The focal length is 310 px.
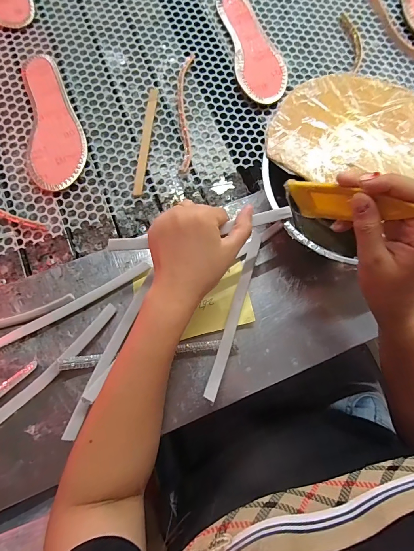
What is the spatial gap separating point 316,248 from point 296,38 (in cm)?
41.3

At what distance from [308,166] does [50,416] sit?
0.41 m

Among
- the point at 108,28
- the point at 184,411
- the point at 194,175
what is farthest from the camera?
the point at 108,28

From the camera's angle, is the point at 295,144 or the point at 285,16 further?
the point at 285,16

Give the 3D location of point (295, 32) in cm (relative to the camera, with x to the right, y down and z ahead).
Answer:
(15.1, -41.3, 52.1)

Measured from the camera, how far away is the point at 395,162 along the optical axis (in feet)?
1.19

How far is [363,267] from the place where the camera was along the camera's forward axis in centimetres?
25.9

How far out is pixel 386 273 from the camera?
0.25 metres

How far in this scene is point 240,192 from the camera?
0.46 metres

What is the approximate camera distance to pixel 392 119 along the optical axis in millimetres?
380

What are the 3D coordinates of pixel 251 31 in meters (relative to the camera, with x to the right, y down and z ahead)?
(0.074, -0.404, 0.509)

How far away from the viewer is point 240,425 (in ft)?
1.59

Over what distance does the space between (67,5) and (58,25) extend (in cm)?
4.5

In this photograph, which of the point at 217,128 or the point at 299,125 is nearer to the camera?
the point at 299,125

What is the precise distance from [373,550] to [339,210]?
0.25m

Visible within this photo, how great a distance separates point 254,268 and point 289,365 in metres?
0.13

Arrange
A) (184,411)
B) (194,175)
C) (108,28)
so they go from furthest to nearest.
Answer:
1. (108,28)
2. (194,175)
3. (184,411)

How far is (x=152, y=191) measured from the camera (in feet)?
1.46

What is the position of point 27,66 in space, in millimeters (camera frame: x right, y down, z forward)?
(-280, -328, 480)

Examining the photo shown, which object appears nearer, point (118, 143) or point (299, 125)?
point (299, 125)

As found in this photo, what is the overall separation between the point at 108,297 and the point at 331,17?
60.1 cm

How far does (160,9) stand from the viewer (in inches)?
20.55

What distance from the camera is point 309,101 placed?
1.251 feet
